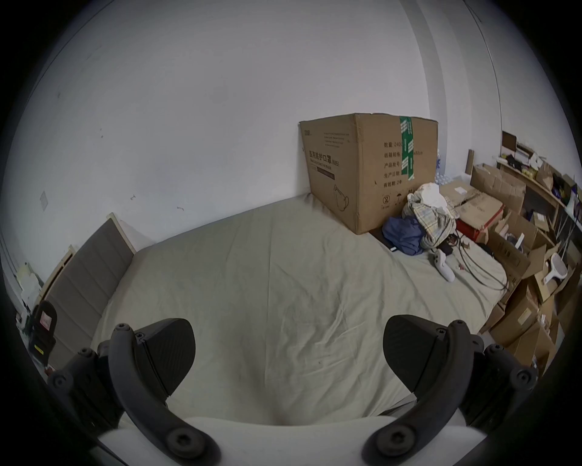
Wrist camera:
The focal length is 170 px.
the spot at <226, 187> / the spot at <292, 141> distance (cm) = 53
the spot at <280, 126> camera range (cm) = 96
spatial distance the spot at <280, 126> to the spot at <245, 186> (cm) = 45
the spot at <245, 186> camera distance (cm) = 110
